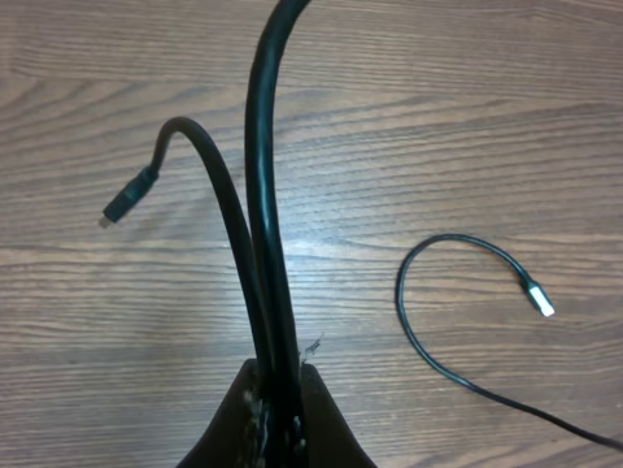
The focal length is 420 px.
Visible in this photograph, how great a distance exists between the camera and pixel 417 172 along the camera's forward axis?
0.346m

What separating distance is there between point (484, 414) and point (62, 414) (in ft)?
0.997

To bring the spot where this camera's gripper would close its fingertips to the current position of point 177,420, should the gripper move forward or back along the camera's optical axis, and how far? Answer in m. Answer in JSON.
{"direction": "forward", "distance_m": 0.187}

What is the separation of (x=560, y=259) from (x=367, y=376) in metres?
0.193

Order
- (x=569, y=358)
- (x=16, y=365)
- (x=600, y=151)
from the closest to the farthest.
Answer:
(x=16, y=365)
(x=569, y=358)
(x=600, y=151)

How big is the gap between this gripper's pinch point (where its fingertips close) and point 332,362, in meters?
0.224

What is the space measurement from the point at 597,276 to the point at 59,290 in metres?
0.424

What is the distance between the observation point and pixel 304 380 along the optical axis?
0.083 metres

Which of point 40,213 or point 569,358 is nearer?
point 40,213

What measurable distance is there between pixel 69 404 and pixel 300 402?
10.37 inches

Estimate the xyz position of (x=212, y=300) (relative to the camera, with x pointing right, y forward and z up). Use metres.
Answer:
(-0.071, 0.298, -0.048)

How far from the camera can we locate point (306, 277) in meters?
0.315

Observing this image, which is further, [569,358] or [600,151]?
[600,151]

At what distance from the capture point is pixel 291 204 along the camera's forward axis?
0.320 metres

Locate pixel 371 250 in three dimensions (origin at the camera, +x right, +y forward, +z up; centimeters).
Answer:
(4.6, 32.8, -1.3)

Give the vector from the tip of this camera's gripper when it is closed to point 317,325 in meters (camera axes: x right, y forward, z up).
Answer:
(0.010, 0.216, -0.033)

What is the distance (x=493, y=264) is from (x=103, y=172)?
0.309m

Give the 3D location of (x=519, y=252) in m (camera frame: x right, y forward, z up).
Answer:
(0.171, 0.356, -0.016)

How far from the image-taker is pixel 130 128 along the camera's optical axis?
30.2cm

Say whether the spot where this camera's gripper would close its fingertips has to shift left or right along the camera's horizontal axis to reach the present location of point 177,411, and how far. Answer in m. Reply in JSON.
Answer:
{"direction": "left", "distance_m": 0.086}

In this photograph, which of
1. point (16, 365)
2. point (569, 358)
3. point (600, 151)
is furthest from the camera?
point (600, 151)

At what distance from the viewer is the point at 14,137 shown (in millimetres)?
284

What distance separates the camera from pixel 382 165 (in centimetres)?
34.0

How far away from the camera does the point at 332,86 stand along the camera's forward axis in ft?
1.120

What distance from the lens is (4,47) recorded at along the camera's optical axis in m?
0.291

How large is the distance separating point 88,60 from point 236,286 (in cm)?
20.0

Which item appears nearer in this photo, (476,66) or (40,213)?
(40,213)
